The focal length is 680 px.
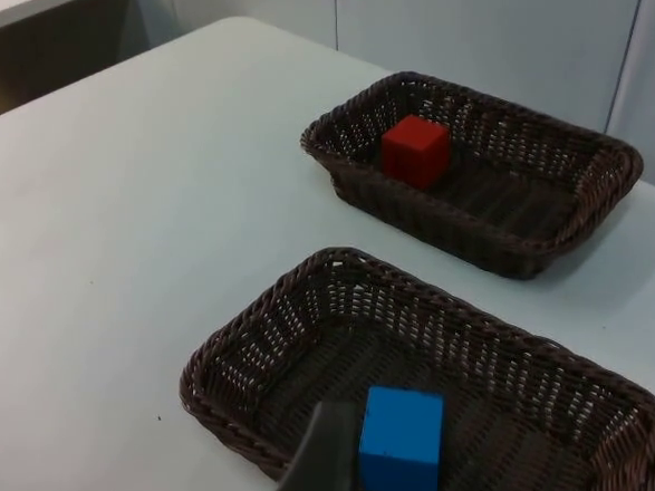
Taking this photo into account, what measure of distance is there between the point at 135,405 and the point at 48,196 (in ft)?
1.026

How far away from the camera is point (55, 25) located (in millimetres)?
1418

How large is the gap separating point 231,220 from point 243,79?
30.2 centimetres

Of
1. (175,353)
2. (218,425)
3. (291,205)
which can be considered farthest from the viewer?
(291,205)

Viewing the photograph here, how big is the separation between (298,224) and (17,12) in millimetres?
708

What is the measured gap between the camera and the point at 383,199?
0.646 m

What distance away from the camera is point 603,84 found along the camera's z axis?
2.384 ft

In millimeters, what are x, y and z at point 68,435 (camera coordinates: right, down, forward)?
(-193, 143, 511)

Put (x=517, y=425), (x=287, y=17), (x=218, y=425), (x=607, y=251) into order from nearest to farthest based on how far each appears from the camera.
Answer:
(x=218, y=425) < (x=517, y=425) < (x=607, y=251) < (x=287, y=17)

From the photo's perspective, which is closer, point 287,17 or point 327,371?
point 327,371

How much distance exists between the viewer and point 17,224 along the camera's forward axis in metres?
0.703

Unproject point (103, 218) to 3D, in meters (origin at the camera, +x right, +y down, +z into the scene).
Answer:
(-0.232, -0.028, 0.708)

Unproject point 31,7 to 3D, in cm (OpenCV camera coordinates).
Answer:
(-47.5, -38.3, 111.2)

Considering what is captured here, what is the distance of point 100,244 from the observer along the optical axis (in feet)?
2.218

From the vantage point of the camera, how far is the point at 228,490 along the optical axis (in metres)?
0.471

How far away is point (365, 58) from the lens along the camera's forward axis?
0.948m

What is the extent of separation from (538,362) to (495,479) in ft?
0.278

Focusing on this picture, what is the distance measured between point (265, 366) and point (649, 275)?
0.356 meters

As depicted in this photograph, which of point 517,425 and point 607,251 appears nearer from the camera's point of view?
point 517,425

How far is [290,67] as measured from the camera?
3.107 feet

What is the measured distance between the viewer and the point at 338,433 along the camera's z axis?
100mm

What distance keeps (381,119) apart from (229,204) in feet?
0.630

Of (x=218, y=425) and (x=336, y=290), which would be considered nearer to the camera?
(x=218, y=425)
